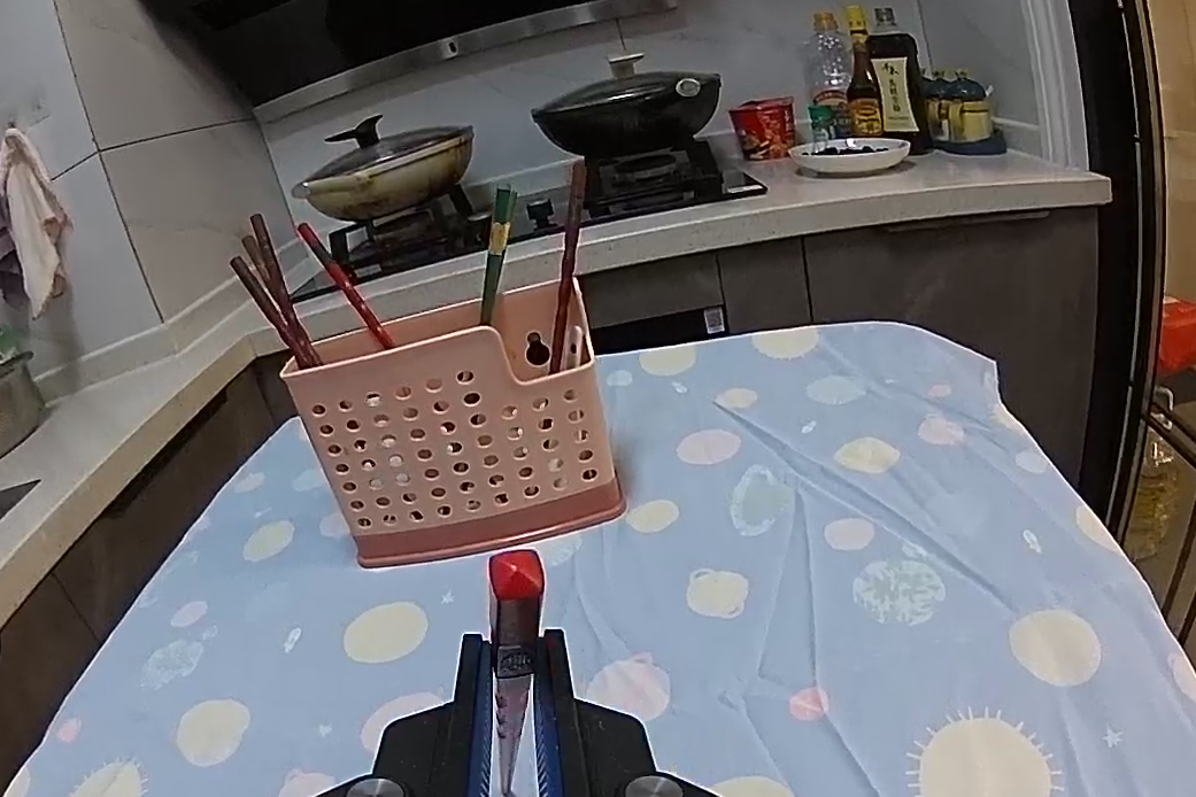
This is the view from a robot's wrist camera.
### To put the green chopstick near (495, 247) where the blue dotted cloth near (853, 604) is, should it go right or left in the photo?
right

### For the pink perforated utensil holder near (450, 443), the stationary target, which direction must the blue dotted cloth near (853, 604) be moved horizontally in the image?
left

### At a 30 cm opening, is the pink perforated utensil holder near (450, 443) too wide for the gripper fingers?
no

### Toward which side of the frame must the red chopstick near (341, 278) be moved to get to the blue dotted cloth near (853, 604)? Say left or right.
right

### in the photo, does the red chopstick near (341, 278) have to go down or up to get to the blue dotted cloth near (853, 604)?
down

